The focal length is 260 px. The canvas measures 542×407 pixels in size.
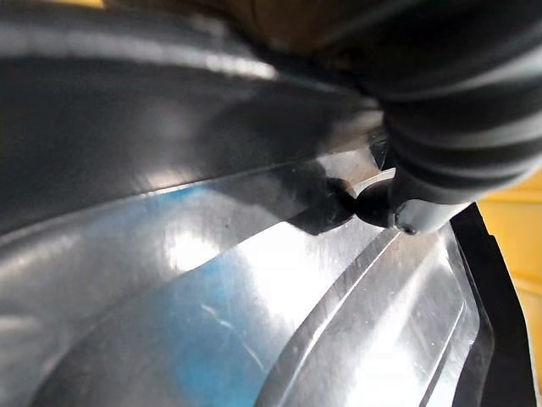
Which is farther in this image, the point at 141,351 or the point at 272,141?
the point at 272,141

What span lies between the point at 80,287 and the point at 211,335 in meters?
0.047

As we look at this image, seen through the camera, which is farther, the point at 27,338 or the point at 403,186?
the point at 403,186

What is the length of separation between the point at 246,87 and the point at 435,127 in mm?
52

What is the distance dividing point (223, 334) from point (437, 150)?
0.099 metres

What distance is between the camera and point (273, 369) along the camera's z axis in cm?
11.4

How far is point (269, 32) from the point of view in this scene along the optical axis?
0.171 ft

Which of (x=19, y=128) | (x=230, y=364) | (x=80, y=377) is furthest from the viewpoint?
(x=230, y=364)

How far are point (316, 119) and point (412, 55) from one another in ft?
0.149

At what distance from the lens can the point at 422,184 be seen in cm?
9.3

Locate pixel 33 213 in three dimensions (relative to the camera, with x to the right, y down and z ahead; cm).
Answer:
(-5.9, 0.1, 6.1)

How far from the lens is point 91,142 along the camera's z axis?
58 mm

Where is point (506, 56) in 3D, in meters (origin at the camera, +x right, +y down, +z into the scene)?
(0.036, -0.024, 0.040)

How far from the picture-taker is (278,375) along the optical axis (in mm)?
116

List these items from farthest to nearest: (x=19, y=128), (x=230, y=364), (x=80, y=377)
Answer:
(x=230, y=364) > (x=80, y=377) > (x=19, y=128)

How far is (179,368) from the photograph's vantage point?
8.5cm

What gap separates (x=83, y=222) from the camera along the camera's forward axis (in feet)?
0.229

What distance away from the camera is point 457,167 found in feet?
0.250

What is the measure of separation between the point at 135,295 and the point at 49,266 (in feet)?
0.076

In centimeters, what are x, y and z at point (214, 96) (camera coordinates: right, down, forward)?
(-1.6, -2.8, 6.2)

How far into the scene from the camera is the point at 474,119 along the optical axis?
61 millimetres

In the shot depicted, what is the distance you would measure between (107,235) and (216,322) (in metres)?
0.052

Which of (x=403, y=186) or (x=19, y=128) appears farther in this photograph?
(x=403, y=186)
